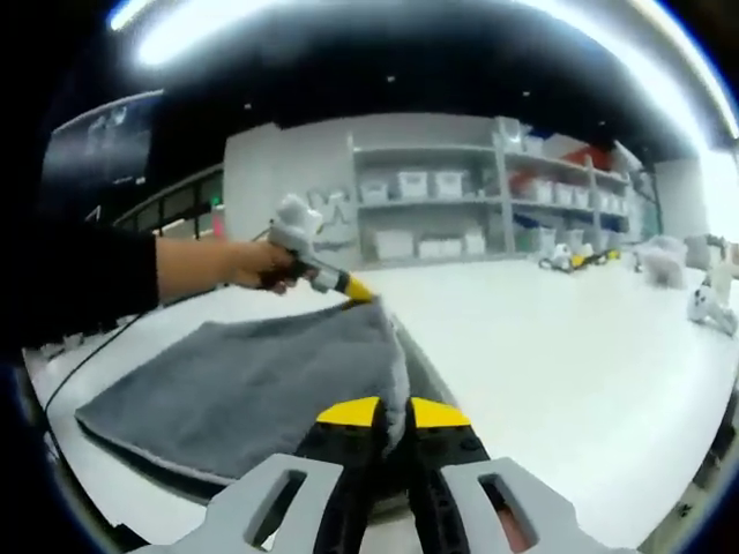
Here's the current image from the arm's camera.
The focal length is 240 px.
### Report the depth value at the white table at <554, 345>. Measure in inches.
8.5 in

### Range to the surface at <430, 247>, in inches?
97.8 in

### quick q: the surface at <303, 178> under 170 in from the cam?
yes

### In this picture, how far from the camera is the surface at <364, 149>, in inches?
80.9 in

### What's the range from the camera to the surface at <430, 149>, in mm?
2117 mm

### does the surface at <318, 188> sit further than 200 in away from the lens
no

